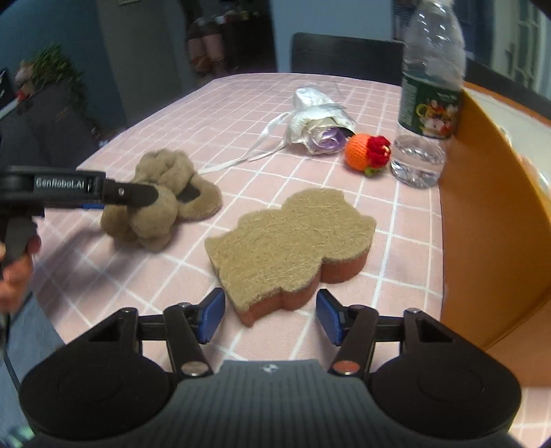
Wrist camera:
Camera-to-spot at (350, 315) range? [metres] Answer: 0.102
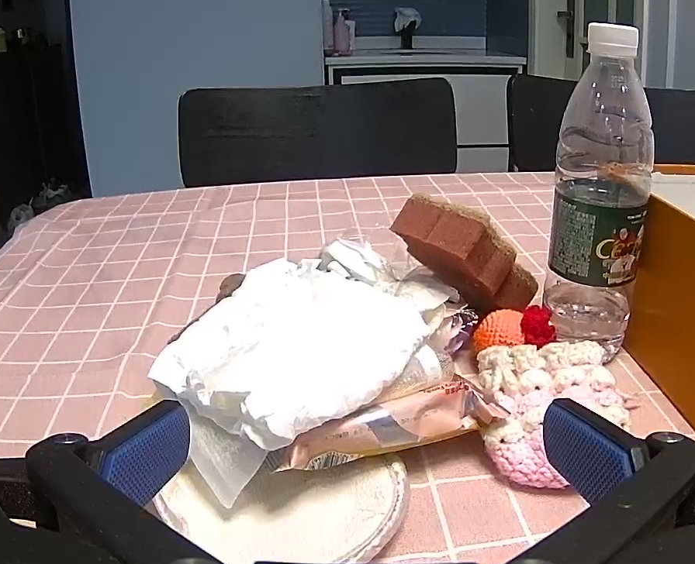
Camera-to-spot at (570, 166) range? [metres] Answer: 0.332
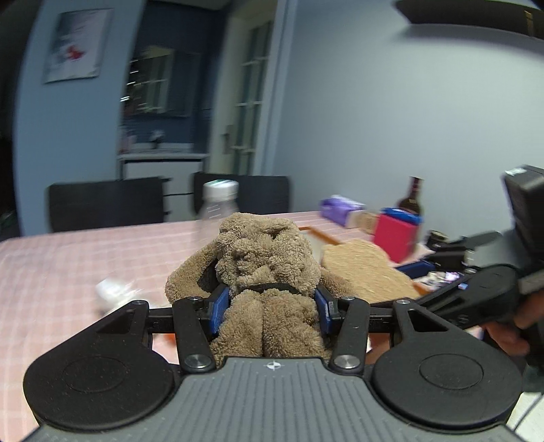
Camera-to-spot at (323, 103) range? [metres] Answer: 1.043
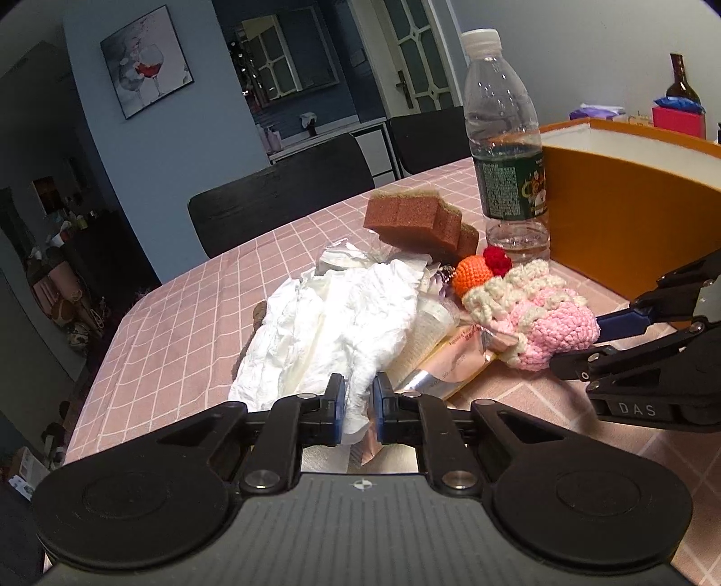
Camera-to-spot at (497, 58) range? [metres] Answer: 0.198
